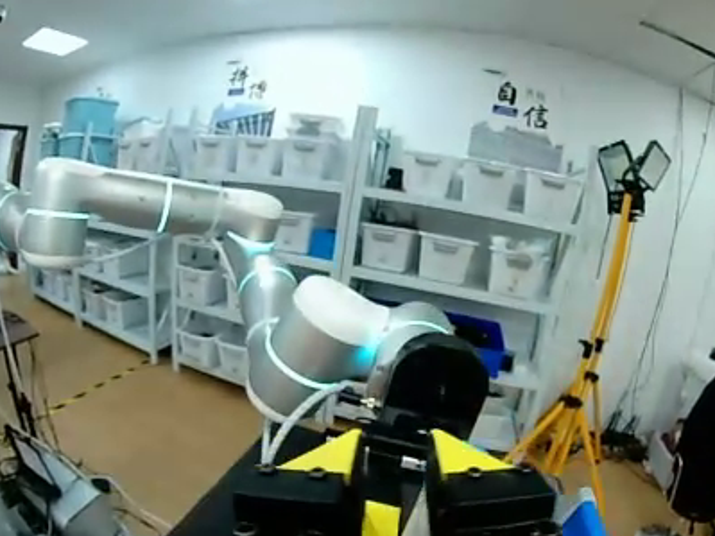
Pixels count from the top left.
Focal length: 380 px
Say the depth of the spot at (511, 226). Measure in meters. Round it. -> 2.1
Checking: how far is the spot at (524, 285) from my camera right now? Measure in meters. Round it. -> 1.7
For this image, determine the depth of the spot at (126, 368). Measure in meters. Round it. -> 2.3
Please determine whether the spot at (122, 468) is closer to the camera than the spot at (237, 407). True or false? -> True
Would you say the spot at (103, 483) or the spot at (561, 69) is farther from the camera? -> spot at (561, 69)
